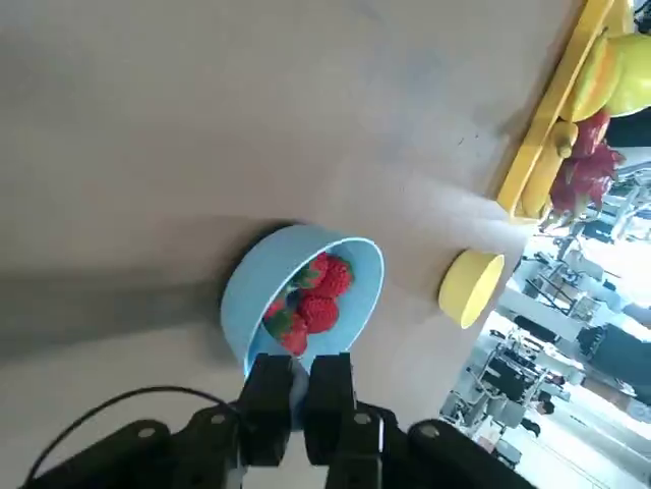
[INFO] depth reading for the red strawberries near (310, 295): 27.3cm.
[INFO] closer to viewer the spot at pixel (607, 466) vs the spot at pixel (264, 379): The spot at pixel (264, 379).
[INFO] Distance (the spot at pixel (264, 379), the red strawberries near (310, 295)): 14.7cm.
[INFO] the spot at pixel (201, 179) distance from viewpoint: 19.8cm.
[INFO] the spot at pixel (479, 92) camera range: 38.5cm.
